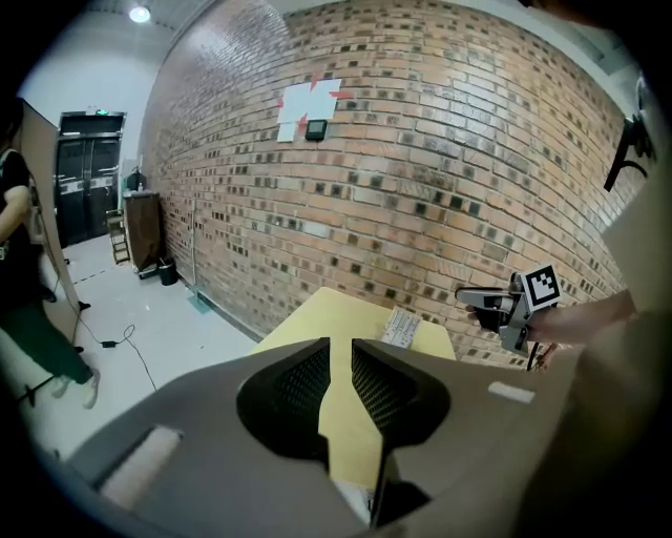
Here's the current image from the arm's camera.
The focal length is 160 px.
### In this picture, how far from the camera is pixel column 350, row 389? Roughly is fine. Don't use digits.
thirty-two centimetres

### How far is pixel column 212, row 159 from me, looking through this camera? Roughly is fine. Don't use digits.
seventy-eight centimetres

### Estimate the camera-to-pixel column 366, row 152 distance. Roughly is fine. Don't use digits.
fifty-two centimetres

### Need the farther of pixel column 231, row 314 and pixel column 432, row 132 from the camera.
pixel column 231, row 314

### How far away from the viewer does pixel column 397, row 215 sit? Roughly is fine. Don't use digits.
fifty-six centimetres

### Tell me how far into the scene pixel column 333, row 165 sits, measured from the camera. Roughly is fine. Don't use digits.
fifty-seven centimetres

